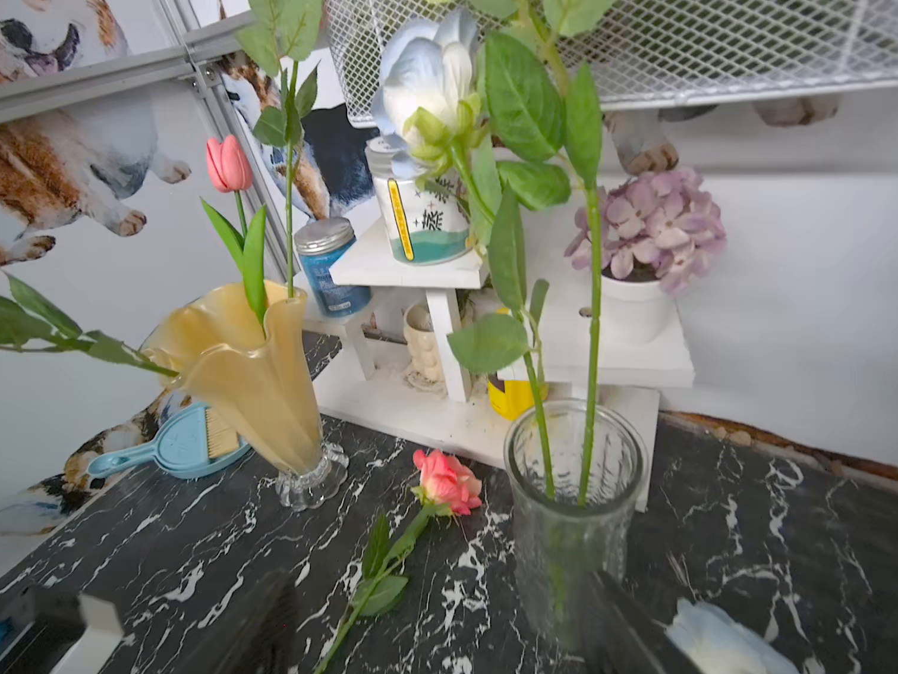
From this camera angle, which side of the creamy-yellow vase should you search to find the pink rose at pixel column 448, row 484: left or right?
right

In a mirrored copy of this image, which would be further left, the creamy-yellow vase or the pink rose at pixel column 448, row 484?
the pink rose

